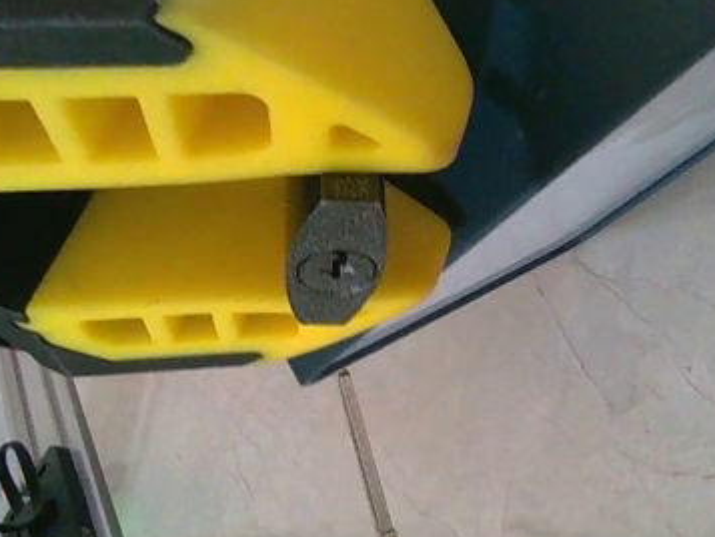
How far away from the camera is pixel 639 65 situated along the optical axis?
0.095 metres

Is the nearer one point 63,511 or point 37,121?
point 37,121

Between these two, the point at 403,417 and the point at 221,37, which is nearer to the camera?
the point at 221,37

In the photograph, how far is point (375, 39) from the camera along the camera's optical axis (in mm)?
91

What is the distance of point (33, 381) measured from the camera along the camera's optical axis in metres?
0.554

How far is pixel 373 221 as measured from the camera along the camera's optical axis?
10.5 cm

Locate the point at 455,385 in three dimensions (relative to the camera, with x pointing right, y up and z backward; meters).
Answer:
(0.036, -0.042, -0.280)

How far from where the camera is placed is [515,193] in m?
0.116

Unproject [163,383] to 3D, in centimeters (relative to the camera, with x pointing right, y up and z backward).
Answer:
(-10.4, -6.2, -42.9)

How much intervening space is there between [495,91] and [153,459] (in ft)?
1.133

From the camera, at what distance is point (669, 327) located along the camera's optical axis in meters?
0.228

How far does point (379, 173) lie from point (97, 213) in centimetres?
5.2

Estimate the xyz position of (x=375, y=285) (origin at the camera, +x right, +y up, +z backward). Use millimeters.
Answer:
(3, -3, -113)

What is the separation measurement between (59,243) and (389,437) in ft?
0.625

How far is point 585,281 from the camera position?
25.6 cm

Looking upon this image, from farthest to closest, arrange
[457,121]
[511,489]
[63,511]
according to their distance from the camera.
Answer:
[63,511] > [511,489] > [457,121]

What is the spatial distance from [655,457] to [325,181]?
0.521ft

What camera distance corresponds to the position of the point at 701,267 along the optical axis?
8.96 inches

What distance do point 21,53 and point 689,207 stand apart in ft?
0.687

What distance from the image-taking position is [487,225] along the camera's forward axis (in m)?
0.124

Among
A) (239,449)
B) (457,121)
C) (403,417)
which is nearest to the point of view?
(457,121)

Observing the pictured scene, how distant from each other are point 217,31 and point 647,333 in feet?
0.627

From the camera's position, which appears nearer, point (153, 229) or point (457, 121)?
point (457, 121)
